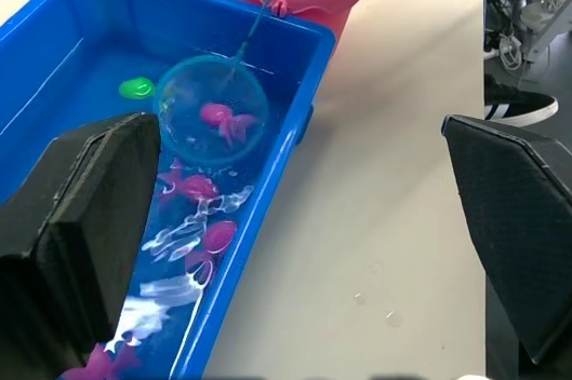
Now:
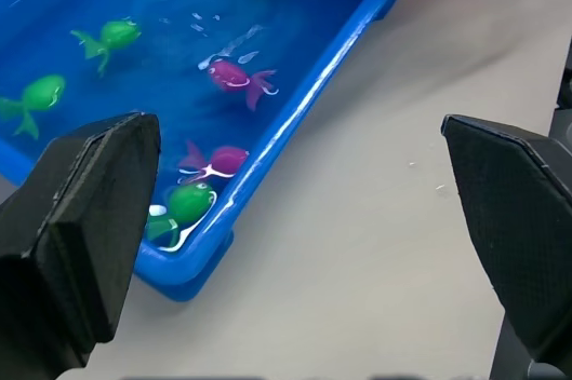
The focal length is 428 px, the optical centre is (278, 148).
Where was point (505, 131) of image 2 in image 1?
on the gripper
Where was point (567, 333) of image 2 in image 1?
on the gripper
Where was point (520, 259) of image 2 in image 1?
on the gripper
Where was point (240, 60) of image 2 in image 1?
hidden
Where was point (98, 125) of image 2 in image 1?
on the gripper
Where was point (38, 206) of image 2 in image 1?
on the gripper
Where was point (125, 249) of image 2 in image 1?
on the gripper
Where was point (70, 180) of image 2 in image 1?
on the gripper
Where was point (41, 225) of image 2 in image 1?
on the gripper
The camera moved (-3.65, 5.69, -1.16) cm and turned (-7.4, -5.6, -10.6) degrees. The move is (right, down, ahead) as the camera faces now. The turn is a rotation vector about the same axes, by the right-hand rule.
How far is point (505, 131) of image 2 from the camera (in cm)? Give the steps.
Same point in image 1: it moves with the camera, so can't triangulate
Depth by eye ≈ 7.8 cm
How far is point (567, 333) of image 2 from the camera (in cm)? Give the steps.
Same point in image 1: it moves with the camera, so can't triangulate
Depth by eye ≈ 6.3 cm
